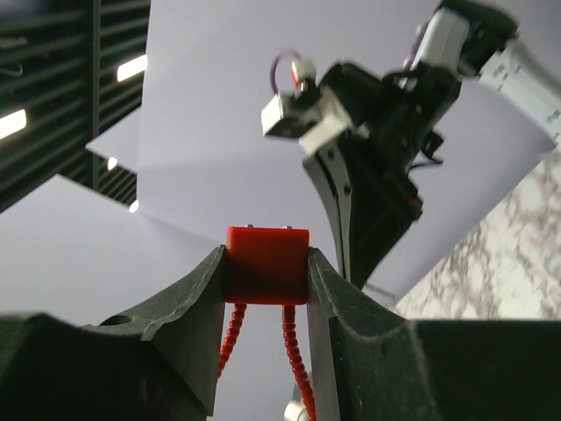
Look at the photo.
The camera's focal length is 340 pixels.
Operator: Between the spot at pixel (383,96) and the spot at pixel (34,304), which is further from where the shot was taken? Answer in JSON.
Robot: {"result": "spot at pixel (34,304)"}
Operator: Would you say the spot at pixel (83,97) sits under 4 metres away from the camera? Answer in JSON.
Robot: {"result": true}
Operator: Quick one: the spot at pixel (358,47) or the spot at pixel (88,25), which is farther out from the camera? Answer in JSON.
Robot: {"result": "spot at pixel (88,25)"}
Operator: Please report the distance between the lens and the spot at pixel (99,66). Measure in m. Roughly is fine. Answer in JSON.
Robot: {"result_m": 3.0}
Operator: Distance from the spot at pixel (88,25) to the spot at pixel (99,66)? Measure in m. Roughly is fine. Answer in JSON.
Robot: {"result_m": 0.3}
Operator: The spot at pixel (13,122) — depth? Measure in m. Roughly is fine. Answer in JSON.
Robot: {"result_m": 2.5}
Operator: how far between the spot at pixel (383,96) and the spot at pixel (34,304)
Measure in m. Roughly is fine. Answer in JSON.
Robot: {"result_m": 0.9}
